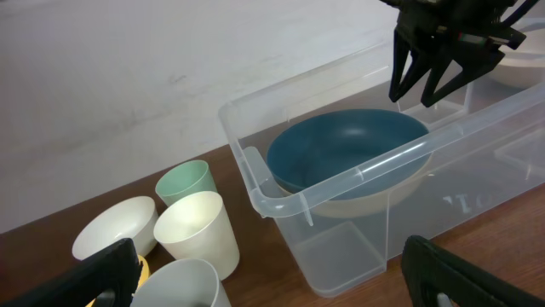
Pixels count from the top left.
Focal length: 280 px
Prompt: What is the Euclidean distance from the gripper fingertips to the green cup (inches)?
Response: 13.1 inches

Prompt: Approach-axis distance from fingertips to the blue bowl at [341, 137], please. (in inches)
Response: 12.5 inches

Prompt: how far left or right do the fingers have to go to be in line with the blue bowl
(in inches)
Response: right by 4.1 inches

